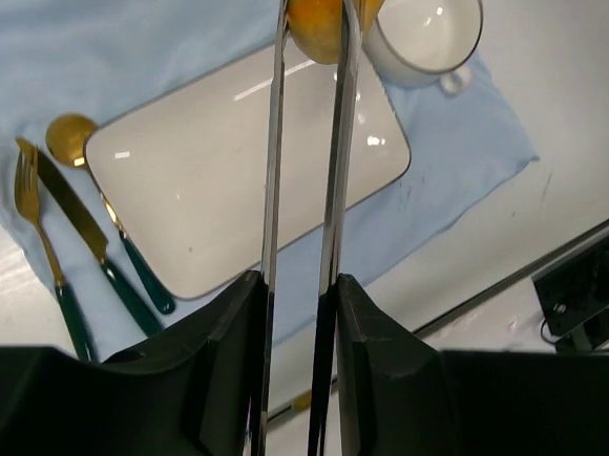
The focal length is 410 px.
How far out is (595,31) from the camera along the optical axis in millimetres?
466

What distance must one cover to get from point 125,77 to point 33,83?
6.8 cm

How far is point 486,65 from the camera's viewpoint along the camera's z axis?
1.413 ft

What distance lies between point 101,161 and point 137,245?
2.74 inches

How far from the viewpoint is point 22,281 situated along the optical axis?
1.078 feet

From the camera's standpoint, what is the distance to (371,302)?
110 mm

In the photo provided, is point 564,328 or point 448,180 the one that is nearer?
point 448,180

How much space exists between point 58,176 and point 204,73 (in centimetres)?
14.5

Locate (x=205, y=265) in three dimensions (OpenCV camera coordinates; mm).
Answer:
(-83, 32, 348)

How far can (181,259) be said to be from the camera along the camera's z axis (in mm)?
344

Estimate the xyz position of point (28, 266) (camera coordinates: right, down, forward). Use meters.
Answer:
(-0.220, 0.031, 0.330)

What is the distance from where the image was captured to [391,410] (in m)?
0.046

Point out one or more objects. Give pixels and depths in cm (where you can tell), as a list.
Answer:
- bread (317, 16)
- fork (34, 216): 32.1 cm

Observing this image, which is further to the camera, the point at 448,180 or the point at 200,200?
the point at 448,180

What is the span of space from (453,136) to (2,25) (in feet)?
1.300

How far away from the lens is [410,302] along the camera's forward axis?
417 mm

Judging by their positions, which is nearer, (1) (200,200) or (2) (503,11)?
(1) (200,200)

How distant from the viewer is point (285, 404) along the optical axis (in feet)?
1.269
